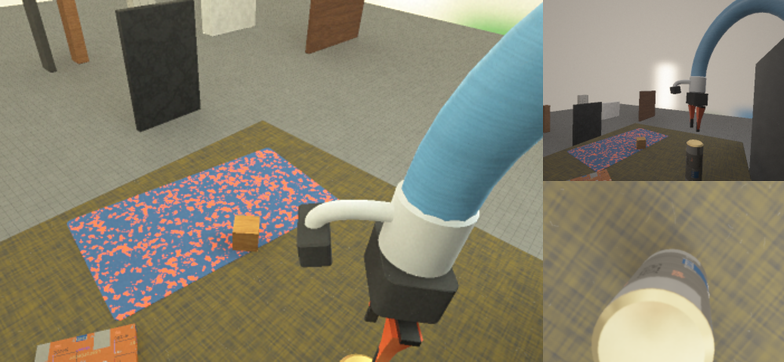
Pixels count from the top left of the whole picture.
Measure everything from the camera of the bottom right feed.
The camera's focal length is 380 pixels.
the can at (x=657, y=331) distance from viewpoint (cm) = 16.0
pixel (x=574, y=341) vs pixel (x=653, y=333) nearer = pixel (x=653, y=333)
camera range to pixel (x=625, y=346) (cm) = 16.2
camera range to pixel (x=670, y=234) (cm) = 28.6
